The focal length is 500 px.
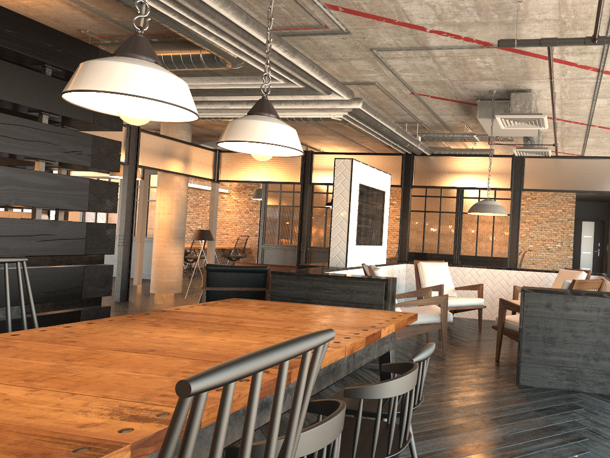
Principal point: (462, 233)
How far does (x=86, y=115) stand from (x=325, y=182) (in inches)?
195

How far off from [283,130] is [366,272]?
135 inches

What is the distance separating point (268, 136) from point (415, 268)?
5062 mm

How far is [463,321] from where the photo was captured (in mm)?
7458

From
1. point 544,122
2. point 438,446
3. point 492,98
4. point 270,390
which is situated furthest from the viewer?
point 492,98

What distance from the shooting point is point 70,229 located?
4220 mm

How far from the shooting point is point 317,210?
1035cm

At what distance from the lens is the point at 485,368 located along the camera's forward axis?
473cm

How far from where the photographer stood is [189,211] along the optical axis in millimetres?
15246

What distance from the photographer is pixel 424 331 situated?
513cm

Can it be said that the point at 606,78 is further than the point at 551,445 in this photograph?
Yes

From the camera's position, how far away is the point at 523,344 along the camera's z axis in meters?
4.23

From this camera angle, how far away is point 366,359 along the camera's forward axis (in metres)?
2.16

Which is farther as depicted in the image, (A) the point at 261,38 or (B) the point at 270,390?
(A) the point at 261,38

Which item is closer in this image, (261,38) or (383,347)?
(383,347)

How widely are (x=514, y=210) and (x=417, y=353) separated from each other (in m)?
6.54

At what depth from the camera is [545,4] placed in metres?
3.91

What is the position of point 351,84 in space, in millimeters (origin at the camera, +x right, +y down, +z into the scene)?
(-1386, -1868, 6195)

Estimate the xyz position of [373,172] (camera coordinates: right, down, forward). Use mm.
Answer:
(-1166, -802, 6480)

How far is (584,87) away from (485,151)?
3582 mm

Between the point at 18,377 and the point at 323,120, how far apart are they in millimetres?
5893

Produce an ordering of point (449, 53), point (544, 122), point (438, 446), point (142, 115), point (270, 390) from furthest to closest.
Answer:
point (544, 122) → point (449, 53) → point (438, 446) → point (142, 115) → point (270, 390)

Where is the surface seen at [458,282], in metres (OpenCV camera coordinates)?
(-0.06, 0.77, 7.87)
